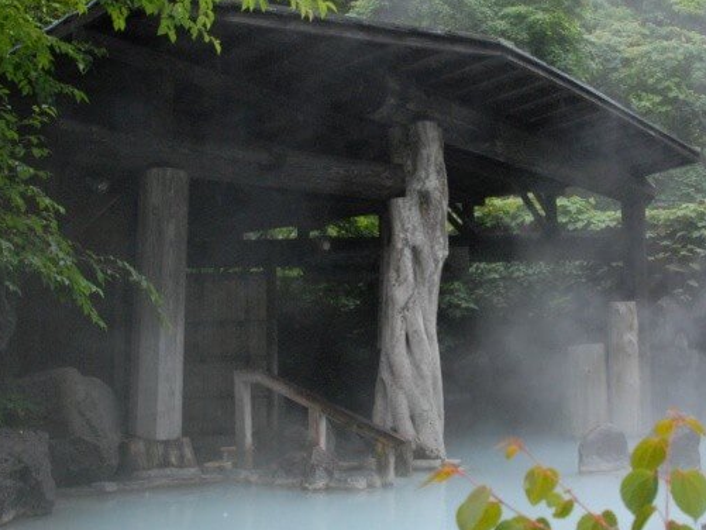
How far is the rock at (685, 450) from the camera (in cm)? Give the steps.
Edges: (684, 430), (684, 469)
Physical size ≈ 32.2 cm
Size in pixels = 469 - 430 = 39 px
Focal length ≈ 1000 px
Depth = focal length · physical size / size in pixels = 1000 · 32.2 / 39 = 825.6 cm
